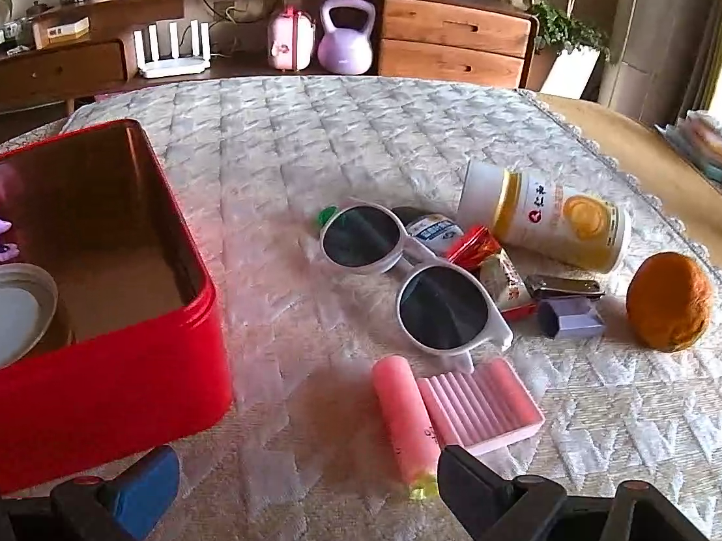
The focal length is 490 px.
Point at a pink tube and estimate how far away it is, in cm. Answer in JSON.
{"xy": [403, 417], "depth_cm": 18.2}
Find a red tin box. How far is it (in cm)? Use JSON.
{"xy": [67, 417], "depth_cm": 14.9}
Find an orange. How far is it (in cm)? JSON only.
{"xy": [670, 300], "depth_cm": 20.0}
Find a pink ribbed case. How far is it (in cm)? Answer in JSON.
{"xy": [477, 407], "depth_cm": 19.0}
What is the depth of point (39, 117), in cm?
161.5
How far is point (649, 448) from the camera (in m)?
0.183
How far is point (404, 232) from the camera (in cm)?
24.3
